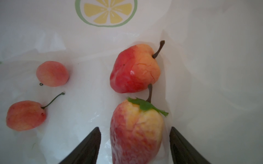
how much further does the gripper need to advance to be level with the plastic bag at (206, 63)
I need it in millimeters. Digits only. 60
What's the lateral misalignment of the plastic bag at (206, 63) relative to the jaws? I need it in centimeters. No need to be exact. right: 10
